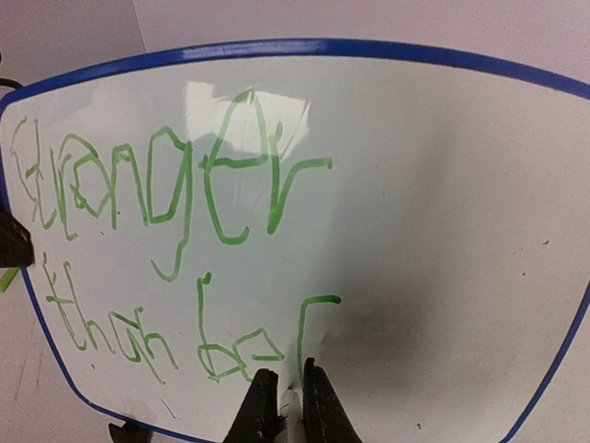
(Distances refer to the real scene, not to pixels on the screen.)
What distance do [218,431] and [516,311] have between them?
16.9cm

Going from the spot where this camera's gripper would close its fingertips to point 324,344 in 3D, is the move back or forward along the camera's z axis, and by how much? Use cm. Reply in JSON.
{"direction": "forward", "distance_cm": 3.1}

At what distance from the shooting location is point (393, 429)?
13.7cm

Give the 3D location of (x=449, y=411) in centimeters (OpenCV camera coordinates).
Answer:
(8.3, 9.7, 13.0)

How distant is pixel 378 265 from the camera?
0.11 meters

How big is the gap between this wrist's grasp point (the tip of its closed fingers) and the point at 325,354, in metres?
0.04

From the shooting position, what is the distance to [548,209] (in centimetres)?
9.3

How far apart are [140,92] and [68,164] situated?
5.0 cm

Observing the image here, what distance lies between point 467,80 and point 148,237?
0.13 metres

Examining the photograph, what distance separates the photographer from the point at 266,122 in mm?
99

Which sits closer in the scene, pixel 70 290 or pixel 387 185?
pixel 387 185

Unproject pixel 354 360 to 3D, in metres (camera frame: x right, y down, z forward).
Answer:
(0.028, 0.059, 0.126)

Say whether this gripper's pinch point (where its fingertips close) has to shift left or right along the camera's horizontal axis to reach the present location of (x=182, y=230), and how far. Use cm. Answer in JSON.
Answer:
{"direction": "left", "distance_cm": 4.3}

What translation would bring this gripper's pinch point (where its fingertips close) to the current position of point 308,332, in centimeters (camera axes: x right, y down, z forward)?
(0.6, -0.6, 3.0)

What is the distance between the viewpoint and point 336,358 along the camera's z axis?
0.13 meters

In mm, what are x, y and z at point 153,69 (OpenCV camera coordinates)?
(-48, -55, 98)

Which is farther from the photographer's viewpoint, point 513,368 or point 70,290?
point 70,290

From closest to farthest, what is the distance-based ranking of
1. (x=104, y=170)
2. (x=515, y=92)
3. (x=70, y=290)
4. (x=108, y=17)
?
(x=515, y=92) < (x=104, y=170) < (x=70, y=290) < (x=108, y=17)

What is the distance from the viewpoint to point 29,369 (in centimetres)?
21.1

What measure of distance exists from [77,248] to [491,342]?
7.71 inches

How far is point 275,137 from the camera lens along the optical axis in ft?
0.33

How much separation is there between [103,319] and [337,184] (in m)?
0.14

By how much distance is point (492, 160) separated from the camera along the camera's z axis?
92 millimetres

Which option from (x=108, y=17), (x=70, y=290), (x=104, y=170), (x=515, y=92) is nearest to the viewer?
(x=515, y=92)

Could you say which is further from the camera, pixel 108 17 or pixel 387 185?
pixel 108 17

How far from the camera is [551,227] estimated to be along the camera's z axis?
0.311 ft

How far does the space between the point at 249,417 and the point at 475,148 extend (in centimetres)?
10.5
